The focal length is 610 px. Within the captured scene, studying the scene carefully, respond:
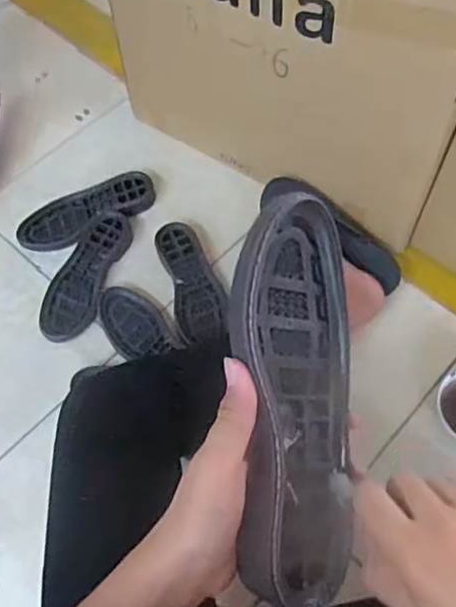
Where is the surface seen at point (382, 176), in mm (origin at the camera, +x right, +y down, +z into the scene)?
(241, -198, 940)

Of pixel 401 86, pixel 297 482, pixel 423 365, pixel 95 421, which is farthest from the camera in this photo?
pixel 423 365

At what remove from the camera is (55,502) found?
64.5 centimetres

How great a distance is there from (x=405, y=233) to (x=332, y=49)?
37.0 centimetres

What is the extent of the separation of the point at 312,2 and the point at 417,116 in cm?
20.8

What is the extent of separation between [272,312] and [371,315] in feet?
2.009

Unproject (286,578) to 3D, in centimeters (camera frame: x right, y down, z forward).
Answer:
(3.4, 16.1, 35.3)

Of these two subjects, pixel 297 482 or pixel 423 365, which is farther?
pixel 423 365

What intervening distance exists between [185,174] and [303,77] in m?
0.364

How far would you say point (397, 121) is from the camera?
0.822 meters

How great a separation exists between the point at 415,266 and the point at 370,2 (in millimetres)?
437

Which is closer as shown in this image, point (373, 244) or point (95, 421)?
point (95, 421)

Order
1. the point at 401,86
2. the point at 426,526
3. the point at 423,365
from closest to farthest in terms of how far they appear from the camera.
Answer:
the point at 426,526, the point at 401,86, the point at 423,365

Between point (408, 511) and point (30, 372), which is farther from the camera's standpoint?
point (30, 372)

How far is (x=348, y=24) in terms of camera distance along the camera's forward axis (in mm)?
708

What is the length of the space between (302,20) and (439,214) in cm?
37.1

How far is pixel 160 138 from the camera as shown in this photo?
116.6 centimetres

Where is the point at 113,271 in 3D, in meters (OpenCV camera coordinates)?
(-0.191, -0.053, 1.032)

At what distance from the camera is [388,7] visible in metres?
0.671

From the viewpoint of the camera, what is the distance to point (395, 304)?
0.963 meters

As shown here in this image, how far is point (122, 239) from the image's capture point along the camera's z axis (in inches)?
41.43

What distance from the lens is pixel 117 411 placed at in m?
0.694

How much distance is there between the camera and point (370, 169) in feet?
3.086
